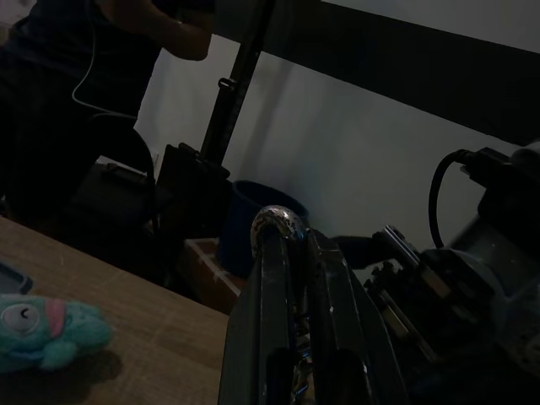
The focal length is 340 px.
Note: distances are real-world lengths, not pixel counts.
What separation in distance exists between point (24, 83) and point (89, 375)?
786 mm

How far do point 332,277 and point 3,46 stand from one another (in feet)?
3.473

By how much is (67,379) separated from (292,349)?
27.8 cm

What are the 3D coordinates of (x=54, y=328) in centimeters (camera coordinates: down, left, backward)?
(9.3, 16.0, -24.6)

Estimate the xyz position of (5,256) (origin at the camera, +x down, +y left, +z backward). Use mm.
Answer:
(56, 278, -348)

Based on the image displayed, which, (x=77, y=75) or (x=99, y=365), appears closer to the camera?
(x=99, y=365)

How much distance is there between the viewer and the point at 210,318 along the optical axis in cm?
37.9

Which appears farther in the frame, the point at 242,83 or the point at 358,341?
the point at 242,83

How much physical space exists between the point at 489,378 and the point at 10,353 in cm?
33.0

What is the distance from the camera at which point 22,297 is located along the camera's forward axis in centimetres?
25.3

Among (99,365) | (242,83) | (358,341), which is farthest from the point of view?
(242,83)

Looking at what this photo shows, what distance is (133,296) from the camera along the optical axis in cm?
36.5

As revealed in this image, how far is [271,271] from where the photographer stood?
0.262ft

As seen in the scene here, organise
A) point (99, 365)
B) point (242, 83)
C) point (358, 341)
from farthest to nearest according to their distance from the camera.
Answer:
point (242, 83)
point (99, 365)
point (358, 341)

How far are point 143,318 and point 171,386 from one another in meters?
0.081

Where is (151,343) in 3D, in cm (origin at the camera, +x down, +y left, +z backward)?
(13.4, 11.4, -31.8)

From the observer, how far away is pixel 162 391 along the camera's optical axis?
28.0 cm

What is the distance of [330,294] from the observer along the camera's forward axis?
73mm

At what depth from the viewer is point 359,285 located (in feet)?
0.259

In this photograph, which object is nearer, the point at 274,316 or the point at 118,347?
the point at 274,316

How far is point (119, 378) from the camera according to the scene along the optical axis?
0.905ft

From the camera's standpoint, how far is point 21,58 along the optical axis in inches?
31.02

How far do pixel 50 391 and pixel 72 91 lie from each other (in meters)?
0.730
